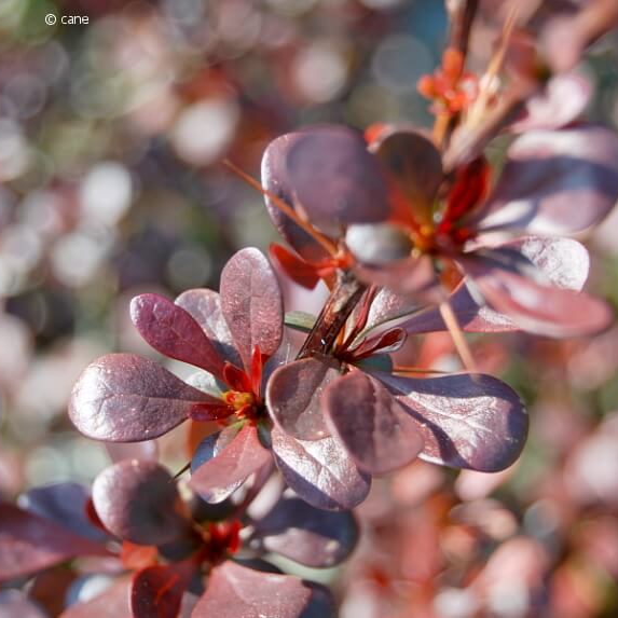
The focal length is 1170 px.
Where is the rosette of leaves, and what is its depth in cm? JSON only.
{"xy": [150, 547], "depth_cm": 13.3}
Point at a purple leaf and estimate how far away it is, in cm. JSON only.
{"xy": [3, 541], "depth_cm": 13.6}
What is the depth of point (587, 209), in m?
0.111
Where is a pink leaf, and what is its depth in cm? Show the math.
Pixel: (465, 419)
Endpoints: (373, 375), (523, 444)
Apparent size = sqrt((523 - 373)^2 + (444 - 375)^2) = 165 px
Real size ≈ 1.6 cm
Distance = focal length * real size / apparent size = 1170 * 1.6 / 165 = 11.3 cm
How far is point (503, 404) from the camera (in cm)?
11.6
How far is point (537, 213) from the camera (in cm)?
11.3
